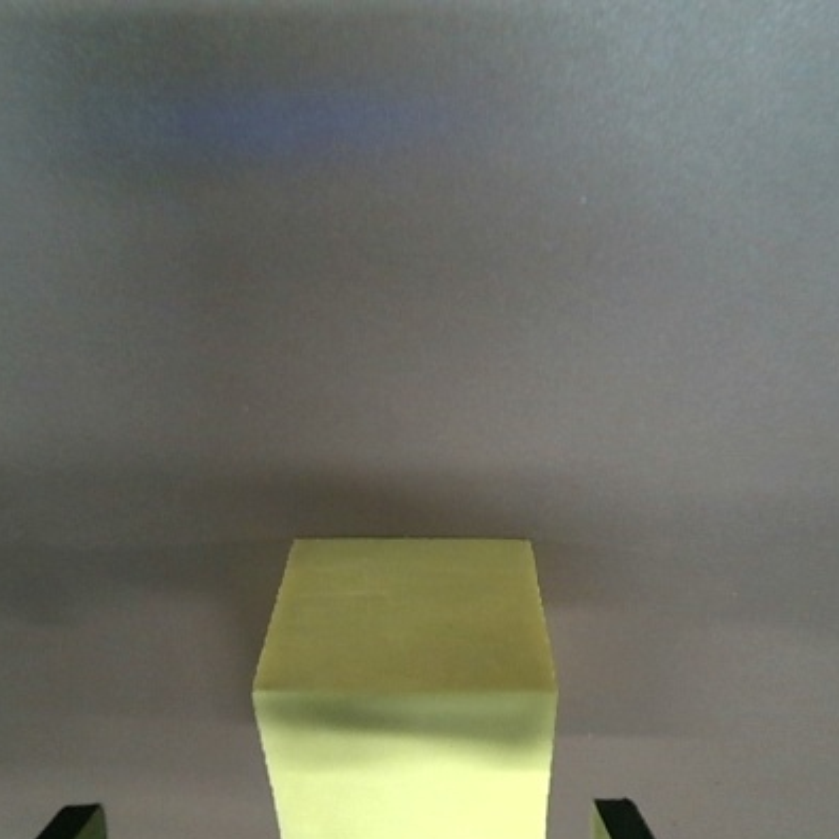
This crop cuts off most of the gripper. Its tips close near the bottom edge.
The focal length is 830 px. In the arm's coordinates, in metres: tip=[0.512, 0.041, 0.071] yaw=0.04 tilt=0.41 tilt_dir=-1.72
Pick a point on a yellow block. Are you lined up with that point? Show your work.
Yellow block: pixel (406, 701)
Where the gripper would land: (360, 757)
Offset right in the picture ≈ 0.010 m
Offset up in the picture ≈ 0.017 m
Picture right, in the arm's axes = (cos(yaw), sin(yaw)) = (cos(0.04), sin(0.04)) = (0.999, 0.040)
Picture up, in the arm's axes = (-sin(yaw), cos(yaw)) = (-0.040, 0.999)
Move = offset right * picture right + offset up * picture up = 0.010 * (0.999, 0.040) + 0.017 * (-0.040, 0.999) = (0.009, 0.017) m
New position = tip + move = (0.512, 0.041) + (0.009, 0.017) = (0.521, 0.058) m
Distance to move = sqrt(0.009^2 + 0.017^2) = 0.019 m
Lined up (within 0.02 m)? 0.019 < 0.02, so yes
